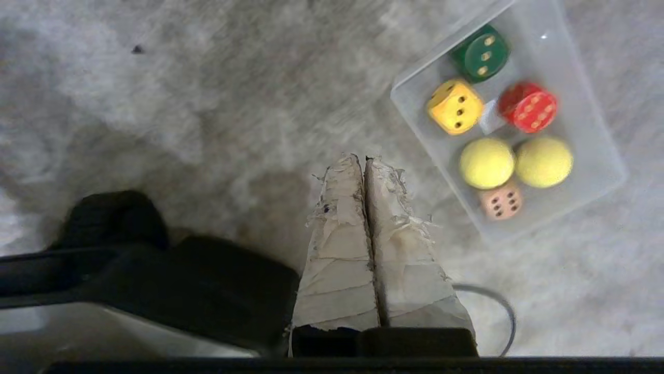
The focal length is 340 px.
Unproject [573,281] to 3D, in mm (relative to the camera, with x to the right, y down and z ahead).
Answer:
(406, 157, 556)

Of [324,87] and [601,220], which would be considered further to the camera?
[601,220]

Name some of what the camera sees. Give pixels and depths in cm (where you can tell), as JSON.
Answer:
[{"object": "red die", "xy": [528, 107], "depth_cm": 38.5}, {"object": "tan die", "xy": [499, 201], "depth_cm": 43.8}, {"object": "dark green die", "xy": [480, 53], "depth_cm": 35.5}, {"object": "yellow die", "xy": [455, 106], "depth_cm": 37.8}, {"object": "clear box", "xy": [568, 94]}]

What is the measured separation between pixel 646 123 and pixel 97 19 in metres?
0.707

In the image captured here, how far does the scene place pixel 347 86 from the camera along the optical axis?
42.1 cm

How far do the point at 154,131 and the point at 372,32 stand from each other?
31.3cm

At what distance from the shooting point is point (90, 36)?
397mm

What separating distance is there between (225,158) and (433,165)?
0.292 meters

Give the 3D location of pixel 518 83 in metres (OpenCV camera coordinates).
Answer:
(0.225, -0.127, 0.401)

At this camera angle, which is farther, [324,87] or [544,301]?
[544,301]

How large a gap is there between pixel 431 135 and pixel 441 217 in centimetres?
13.1

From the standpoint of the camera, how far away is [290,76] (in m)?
0.416

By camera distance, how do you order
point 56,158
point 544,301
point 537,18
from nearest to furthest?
point 537,18
point 56,158
point 544,301

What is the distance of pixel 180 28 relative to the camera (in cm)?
39.3

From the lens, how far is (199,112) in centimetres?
43.7

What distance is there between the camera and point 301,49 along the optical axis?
1.319ft

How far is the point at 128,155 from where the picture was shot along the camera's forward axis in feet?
1.522

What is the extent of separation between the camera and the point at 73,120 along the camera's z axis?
0.443m
